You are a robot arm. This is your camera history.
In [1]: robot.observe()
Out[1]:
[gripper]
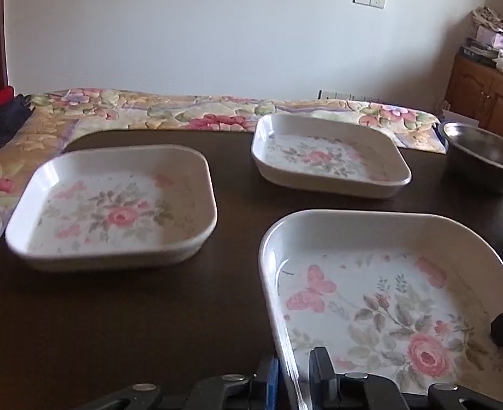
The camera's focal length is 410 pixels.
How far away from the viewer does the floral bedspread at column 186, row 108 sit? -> 1249mm
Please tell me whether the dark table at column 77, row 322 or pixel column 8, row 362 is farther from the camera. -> the dark table at column 77, row 322
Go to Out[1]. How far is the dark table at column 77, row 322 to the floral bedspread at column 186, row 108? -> 1110mm
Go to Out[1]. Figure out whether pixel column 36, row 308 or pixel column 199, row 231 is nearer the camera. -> pixel column 36, row 308
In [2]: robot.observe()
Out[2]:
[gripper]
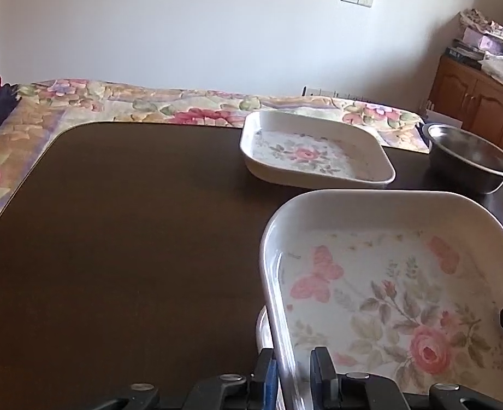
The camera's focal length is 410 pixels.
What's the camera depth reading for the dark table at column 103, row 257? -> 251mm
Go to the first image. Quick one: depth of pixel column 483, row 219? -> 340mm
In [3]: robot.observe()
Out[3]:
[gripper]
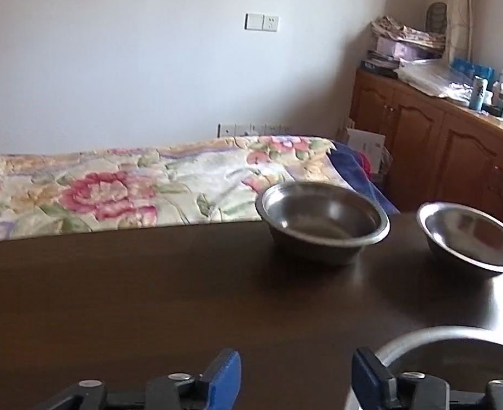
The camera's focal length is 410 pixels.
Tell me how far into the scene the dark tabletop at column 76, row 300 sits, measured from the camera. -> 305mm
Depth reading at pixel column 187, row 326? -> 290mm
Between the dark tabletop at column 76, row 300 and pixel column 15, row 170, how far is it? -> 1027mm
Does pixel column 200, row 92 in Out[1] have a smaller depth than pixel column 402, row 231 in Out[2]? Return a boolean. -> false
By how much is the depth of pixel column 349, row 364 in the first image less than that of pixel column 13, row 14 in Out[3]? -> 1378mm
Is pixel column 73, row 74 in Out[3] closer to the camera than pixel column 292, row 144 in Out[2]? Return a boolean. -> false
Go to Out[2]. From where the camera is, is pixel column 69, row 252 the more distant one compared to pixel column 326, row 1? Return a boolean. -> false
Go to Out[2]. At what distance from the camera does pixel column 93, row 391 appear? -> 171mm
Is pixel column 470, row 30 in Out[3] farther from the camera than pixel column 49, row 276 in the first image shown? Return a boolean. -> true
